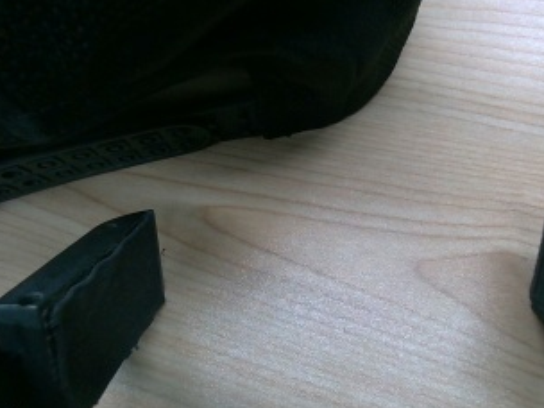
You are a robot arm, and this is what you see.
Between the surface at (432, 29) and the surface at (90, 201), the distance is 13 centimetres.
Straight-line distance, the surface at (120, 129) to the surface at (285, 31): 5 centimetres.
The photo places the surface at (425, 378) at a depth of 9 centimetres.
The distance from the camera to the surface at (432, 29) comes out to 14 centimetres.
